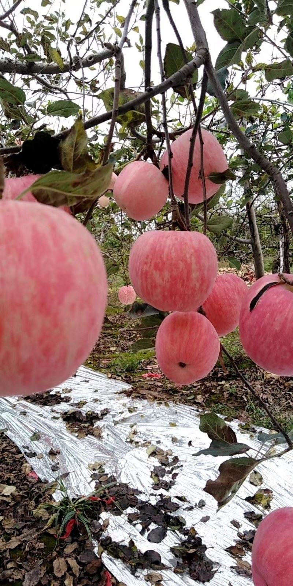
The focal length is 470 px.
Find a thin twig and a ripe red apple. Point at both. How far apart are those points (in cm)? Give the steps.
Thin twig: at (192, 149), depth: about 51.8 cm
Ripe red apple: at (173, 269), depth: about 52.8 cm
Offset across the image: about 13.2 cm
Depth offset = 52.8 - 51.8 = 1.0 cm
Distance = sqrt(offset across the image^2 + depth offset^2) = sqrt(13.2^2 + 1.0^2) = 13.2 cm
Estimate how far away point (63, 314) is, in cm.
30.7
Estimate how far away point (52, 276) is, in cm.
30.2
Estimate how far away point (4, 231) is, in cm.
29.4
